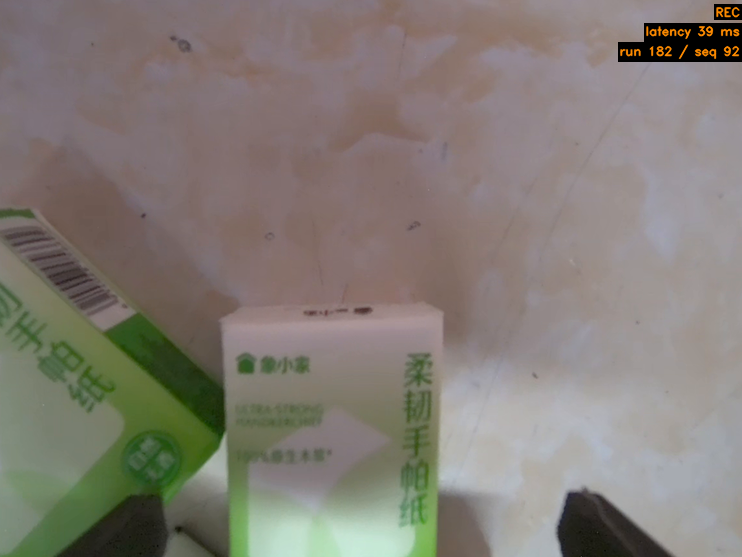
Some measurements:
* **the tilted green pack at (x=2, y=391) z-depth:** 0.088 m.
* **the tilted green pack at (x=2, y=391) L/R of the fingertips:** Left.
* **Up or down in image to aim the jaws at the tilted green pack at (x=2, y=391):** Up.
